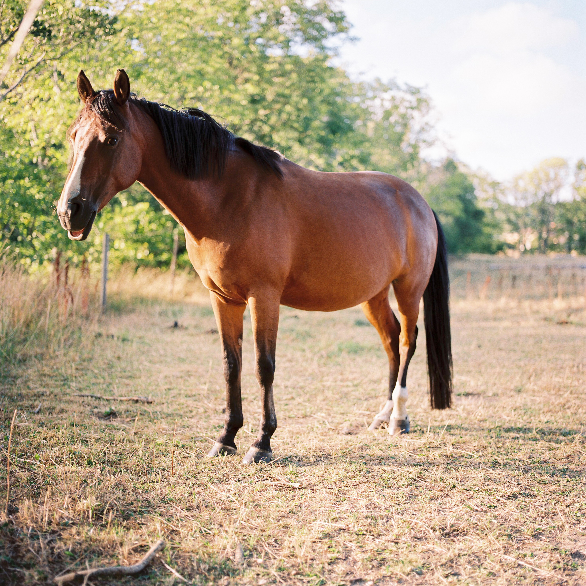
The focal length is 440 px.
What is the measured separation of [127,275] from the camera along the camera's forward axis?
1052 centimetres

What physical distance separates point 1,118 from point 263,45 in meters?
10.9

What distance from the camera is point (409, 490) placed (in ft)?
8.52

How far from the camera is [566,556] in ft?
6.58

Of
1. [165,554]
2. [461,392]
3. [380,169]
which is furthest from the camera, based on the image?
[380,169]

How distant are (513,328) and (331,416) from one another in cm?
650

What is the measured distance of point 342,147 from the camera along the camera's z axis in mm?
15695

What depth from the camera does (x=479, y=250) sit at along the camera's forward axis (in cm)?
3828

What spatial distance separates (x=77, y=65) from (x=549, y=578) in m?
7.06

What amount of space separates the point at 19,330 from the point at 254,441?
373 centimetres

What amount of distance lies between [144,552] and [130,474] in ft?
2.55

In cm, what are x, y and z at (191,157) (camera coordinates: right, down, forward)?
(-63, -84, 277)

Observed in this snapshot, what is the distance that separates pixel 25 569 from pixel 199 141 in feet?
7.65

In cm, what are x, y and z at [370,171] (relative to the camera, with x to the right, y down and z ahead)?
(72, -111, 408)

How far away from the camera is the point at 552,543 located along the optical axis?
2.10m

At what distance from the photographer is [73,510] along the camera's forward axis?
2100 millimetres

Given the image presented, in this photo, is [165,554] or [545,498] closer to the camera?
[165,554]

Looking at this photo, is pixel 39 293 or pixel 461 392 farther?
pixel 39 293

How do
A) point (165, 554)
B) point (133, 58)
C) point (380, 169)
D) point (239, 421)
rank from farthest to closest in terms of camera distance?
point (380, 169), point (133, 58), point (239, 421), point (165, 554)

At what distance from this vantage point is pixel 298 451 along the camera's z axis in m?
3.14

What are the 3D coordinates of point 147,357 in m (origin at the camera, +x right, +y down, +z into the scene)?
(-1.91, 0.85, 5.84)

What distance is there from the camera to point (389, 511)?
7.70 feet

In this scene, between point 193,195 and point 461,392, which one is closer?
point 193,195
